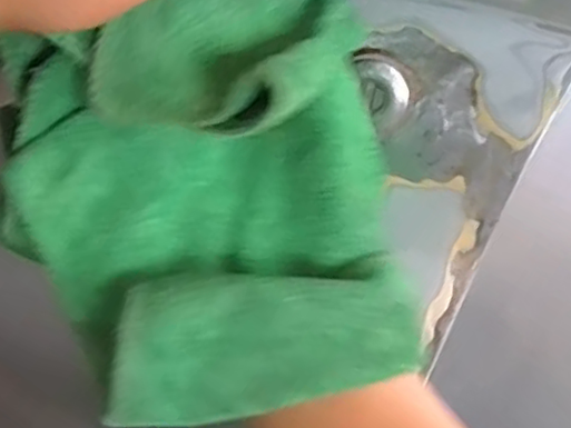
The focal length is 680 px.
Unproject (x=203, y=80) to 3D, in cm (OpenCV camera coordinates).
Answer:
(-2.7, -4.4, 21.8)

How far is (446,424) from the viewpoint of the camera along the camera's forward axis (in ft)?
0.76

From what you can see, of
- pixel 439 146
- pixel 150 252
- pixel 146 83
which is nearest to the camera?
pixel 146 83

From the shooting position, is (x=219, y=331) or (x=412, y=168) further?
(x=412, y=168)

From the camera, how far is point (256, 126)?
0.21m

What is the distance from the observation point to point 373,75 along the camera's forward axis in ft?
0.84

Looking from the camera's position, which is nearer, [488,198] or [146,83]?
[146,83]

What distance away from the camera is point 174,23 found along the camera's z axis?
0.22 meters

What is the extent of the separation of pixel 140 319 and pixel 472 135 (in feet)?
0.45

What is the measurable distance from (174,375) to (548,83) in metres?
0.16

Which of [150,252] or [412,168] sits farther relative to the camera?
[412,168]

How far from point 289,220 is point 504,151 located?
0.08 metres

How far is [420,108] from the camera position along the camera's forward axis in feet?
0.85

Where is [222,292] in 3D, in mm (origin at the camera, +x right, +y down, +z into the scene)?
(-21, 26, 222)

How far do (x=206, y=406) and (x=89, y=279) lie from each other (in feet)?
0.20

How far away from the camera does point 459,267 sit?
0.28m

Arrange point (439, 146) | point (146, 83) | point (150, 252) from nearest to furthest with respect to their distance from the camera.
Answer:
point (146, 83)
point (150, 252)
point (439, 146)

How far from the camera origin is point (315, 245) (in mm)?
242

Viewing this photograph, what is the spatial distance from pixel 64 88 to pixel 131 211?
0.05m

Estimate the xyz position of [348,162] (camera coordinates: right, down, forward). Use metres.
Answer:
(0.021, -0.018, 0.240)

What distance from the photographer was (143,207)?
0.768ft

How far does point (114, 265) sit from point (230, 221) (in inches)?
1.76

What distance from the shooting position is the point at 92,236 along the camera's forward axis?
0.24m
